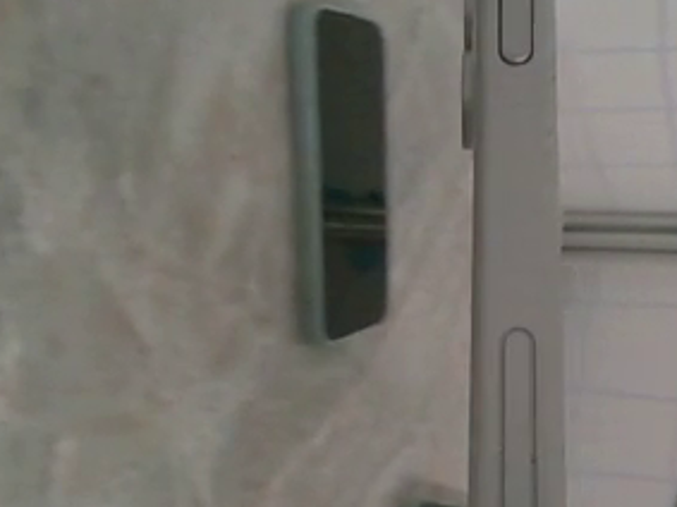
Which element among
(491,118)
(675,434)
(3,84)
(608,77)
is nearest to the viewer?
(491,118)

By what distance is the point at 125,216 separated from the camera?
0.329 m

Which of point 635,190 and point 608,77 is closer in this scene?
point 608,77

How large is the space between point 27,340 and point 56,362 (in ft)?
0.045

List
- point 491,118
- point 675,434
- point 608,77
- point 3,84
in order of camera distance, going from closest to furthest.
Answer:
point 491,118 < point 3,84 < point 608,77 < point 675,434

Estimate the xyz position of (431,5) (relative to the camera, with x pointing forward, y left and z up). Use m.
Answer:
(0.554, -0.055, 0.141)

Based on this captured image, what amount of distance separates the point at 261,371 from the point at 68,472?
0.112 metres

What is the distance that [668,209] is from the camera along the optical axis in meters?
0.830

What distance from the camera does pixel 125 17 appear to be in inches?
12.96

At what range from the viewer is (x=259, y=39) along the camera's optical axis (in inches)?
15.68

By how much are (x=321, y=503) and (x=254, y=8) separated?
223 mm

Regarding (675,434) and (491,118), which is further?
(675,434)

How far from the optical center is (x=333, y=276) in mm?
433

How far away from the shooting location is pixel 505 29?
9.2 centimetres

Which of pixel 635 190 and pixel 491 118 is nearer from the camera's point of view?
pixel 491 118

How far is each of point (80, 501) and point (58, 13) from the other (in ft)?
0.491

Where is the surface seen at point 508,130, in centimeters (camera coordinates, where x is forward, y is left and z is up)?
(8.7, -1.6, 1.1)

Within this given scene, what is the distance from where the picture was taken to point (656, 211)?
0.839 meters

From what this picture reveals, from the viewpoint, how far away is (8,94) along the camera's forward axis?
287 millimetres

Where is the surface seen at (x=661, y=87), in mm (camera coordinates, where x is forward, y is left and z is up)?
(688, -242, 125)

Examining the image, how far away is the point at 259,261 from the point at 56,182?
4.43 inches

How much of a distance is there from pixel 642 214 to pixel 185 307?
0.595 meters

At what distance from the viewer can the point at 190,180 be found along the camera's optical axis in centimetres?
35.9
